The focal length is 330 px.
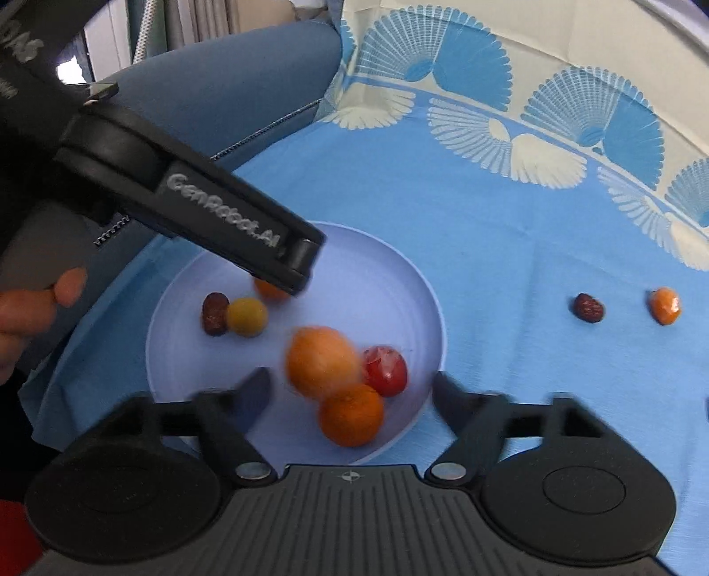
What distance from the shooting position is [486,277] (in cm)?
27.4

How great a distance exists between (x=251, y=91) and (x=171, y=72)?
10.7 cm

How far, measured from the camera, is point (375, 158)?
15.64 inches

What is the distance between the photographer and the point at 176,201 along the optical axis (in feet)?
0.239

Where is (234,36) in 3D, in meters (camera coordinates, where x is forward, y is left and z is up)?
(0.354, 0.175, 0.386)

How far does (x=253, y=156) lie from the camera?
1.256 feet

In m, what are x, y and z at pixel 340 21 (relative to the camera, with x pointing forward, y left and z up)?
(0.444, 0.021, 0.497)

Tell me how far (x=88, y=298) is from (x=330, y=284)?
0.211 metres

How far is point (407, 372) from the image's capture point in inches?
7.97

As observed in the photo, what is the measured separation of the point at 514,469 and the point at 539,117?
559 mm

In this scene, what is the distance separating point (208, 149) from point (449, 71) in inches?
15.61

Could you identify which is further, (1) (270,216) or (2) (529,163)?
(2) (529,163)

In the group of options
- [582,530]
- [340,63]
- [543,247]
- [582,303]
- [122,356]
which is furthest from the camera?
[340,63]

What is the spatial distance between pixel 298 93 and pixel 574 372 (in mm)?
481

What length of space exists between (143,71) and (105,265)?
0.737 feet

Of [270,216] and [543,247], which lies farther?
[543,247]

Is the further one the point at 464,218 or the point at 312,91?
the point at 312,91

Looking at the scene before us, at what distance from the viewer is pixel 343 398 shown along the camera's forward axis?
0.172 metres

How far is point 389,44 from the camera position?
0.433 metres

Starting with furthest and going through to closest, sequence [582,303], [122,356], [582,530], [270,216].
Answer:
[582,303] > [122,356] > [270,216] > [582,530]

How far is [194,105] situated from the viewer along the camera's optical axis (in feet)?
0.899

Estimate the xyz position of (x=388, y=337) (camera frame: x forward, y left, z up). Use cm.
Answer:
(22.3, -2.5, -2.7)

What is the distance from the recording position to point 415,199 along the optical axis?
1.127 feet
